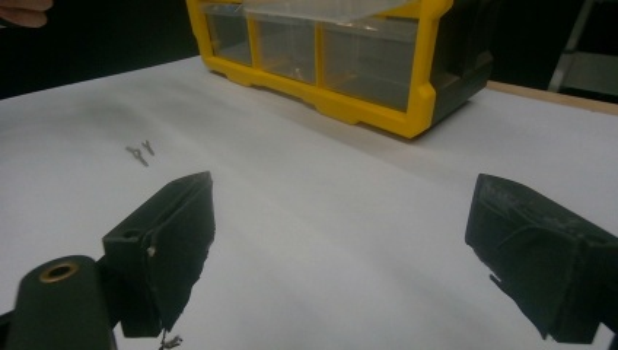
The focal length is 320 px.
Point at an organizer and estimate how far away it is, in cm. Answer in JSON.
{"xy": [389, 66], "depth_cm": 28.8}
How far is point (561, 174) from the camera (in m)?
0.250
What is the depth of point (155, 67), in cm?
55.1
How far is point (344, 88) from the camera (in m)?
0.338
